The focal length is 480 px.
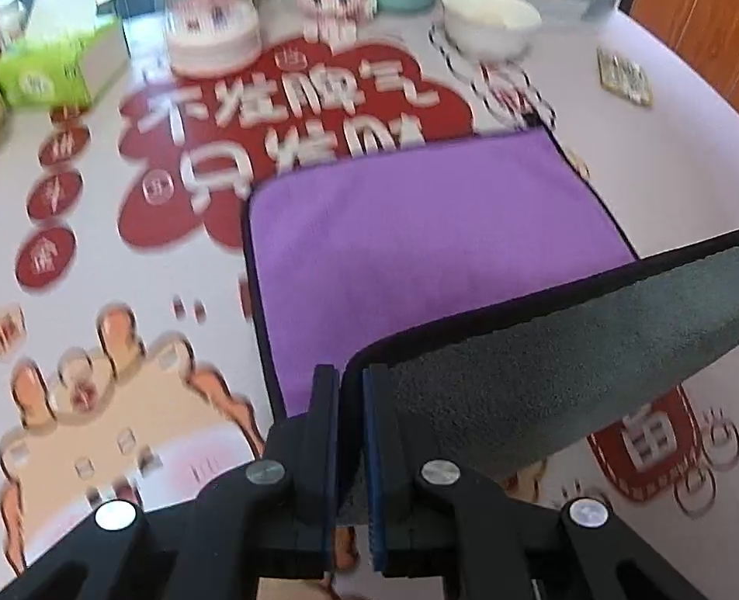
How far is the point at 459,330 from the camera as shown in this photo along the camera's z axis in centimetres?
13.0

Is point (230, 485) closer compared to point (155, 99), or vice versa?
point (230, 485)

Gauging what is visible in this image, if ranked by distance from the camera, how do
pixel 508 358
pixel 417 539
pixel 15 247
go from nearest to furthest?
pixel 417 539
pixel 508 358
pixel 15 247

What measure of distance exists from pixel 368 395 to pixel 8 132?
508 millimetres

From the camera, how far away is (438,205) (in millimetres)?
350

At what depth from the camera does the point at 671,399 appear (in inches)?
11.13

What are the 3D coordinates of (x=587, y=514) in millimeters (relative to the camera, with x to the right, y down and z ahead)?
(35, 34, 65)

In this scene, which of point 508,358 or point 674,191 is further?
point 674,191

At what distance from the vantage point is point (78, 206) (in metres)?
0.332

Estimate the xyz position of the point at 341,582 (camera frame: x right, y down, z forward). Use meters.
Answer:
(-0.012, 0.148, 0.218)

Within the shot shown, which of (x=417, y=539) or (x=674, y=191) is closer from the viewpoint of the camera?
(x=417, y=539)

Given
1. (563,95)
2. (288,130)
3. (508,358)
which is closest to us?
(508,358)

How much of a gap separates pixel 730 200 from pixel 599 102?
0.621 feet

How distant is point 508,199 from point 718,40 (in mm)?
1987

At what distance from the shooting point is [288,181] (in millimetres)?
352

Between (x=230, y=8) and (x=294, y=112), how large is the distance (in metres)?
0.156

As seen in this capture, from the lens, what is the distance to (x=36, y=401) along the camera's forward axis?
24.7 centimetres

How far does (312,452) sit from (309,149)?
33.5 cm

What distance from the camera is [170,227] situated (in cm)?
32.7

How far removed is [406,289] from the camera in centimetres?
30.9

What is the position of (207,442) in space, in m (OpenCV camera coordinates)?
(-0.090, 0.082, 0.251)

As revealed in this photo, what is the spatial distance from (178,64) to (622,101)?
505 millimetres

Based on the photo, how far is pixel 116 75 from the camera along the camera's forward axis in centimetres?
42.8
